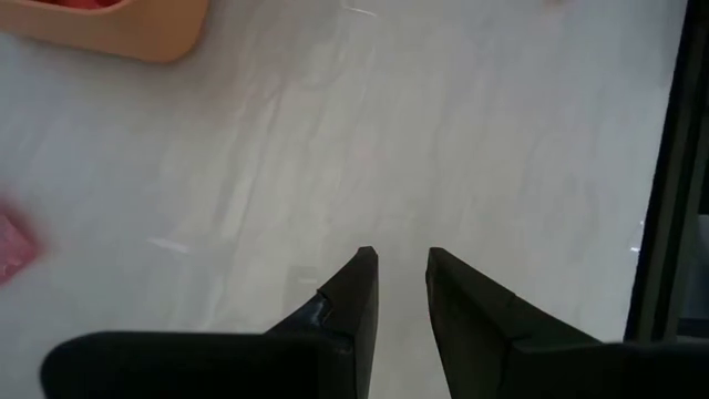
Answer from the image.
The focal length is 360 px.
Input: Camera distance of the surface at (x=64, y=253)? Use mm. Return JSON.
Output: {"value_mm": 201}
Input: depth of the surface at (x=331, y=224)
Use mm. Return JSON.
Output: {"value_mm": 200}
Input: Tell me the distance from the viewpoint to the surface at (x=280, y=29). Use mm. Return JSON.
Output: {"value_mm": 216}
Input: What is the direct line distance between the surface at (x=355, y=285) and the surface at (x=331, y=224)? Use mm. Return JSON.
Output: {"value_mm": 123}
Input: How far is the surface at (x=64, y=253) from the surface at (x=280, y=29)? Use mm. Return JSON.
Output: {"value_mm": 180}
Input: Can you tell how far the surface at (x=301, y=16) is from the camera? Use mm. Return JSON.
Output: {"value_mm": 217}
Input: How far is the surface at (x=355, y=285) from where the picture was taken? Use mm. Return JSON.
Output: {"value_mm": 78}
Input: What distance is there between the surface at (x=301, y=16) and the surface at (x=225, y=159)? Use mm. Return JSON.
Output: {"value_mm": 98}
